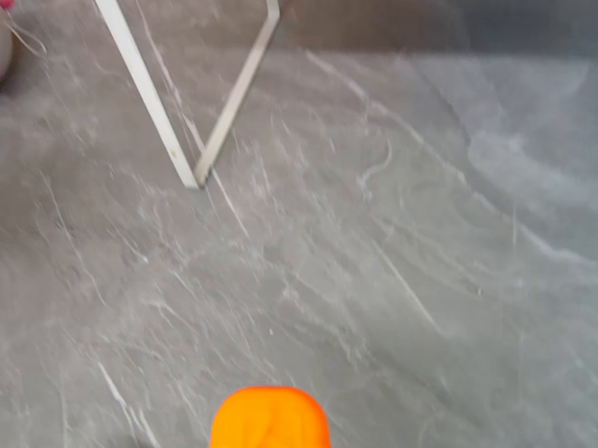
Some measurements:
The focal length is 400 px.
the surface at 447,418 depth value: 18.9 cm
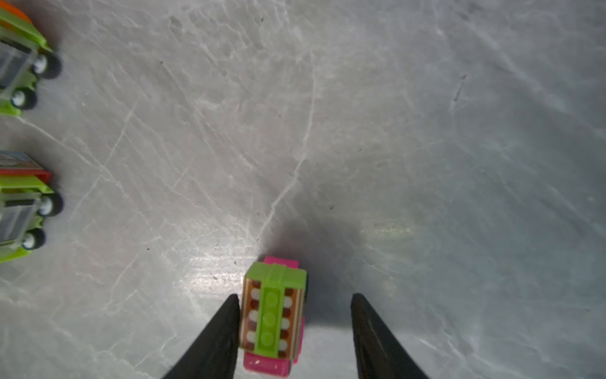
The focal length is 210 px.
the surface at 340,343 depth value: 11.7 cm
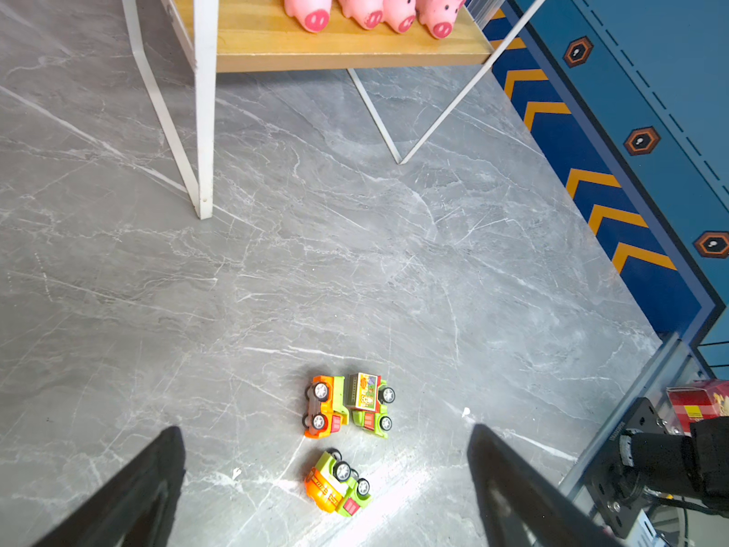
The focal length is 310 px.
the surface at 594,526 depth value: 6.9 cm
